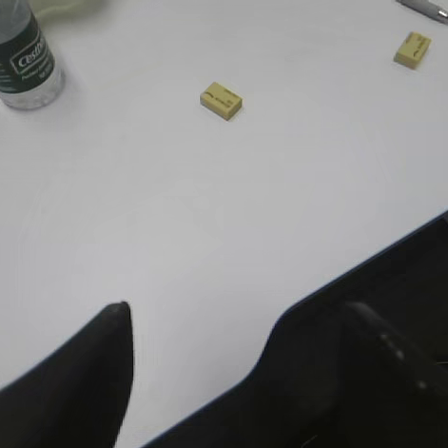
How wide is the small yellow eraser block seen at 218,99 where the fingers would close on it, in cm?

Just about 2.3 cm.

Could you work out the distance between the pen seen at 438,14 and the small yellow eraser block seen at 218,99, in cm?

It's about 23.4 cm.

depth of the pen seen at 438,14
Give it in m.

The pen seen at 438,14 sits about 0.451 m away.

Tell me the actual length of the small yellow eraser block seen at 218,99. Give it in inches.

Roughly 1.3 in.

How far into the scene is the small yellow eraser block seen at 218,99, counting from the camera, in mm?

It's about 401 mm away.

